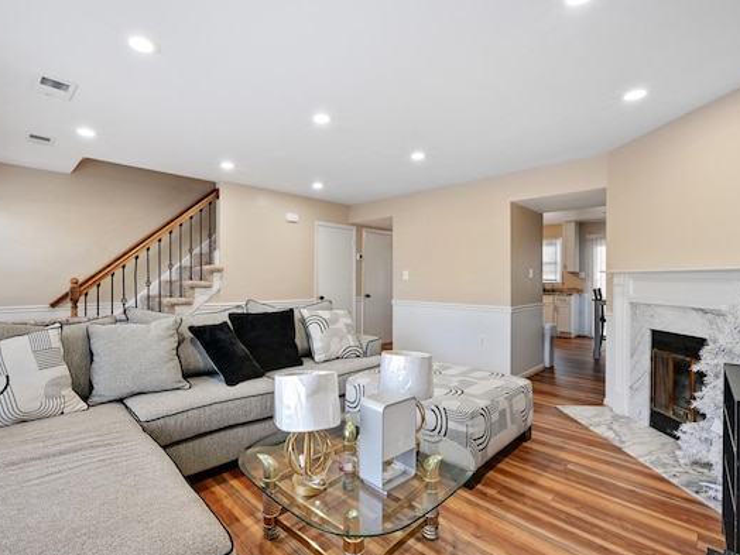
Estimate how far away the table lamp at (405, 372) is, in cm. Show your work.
Edges: (379, 375), (433, 375)
Actual span: about 22.5 cm
Span in pixels = 433 - 379 = 54 px
Focal length: about 380 px
Depth = focal length * actual span / span in pixels = 380 * 22.5 / 54 = 158.3 cm
